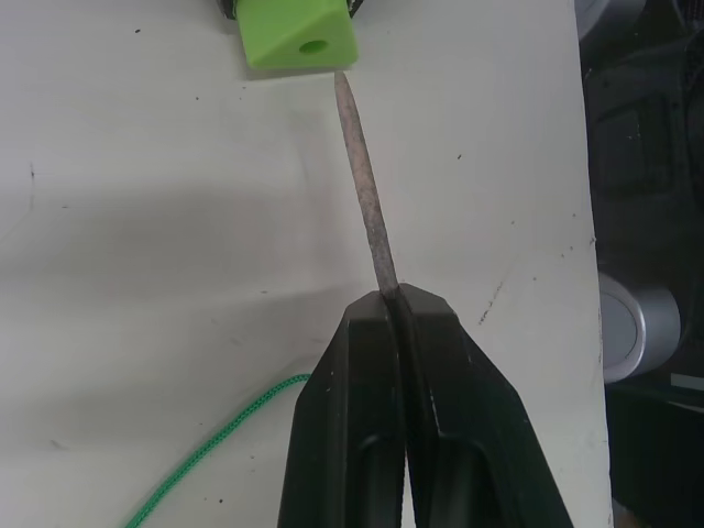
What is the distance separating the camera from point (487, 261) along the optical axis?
14.6 centimetres

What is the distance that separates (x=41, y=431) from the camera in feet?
0.36

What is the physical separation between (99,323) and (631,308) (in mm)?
317

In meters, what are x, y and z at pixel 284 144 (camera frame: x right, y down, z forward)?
(-0.020, -0.034, 0.126)

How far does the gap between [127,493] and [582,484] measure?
0.15m

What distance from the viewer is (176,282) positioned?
11.7cm

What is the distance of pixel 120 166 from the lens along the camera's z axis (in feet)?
0.37

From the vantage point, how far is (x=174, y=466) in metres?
0.12

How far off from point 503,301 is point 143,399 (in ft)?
0.38

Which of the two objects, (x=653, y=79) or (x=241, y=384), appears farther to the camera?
(x=653, y=79)

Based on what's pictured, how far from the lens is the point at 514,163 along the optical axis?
0.484 ft

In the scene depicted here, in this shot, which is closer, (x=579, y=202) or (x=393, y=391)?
(x=393, y=391)

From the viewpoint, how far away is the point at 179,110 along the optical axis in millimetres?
117

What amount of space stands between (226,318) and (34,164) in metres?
0.06

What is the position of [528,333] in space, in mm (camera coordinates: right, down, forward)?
(62, 25, 151)

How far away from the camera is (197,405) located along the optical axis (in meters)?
0.12

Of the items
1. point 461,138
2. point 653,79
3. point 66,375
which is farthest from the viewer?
point 653,79

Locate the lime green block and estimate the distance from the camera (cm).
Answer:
(297, 35), 10.8 cm
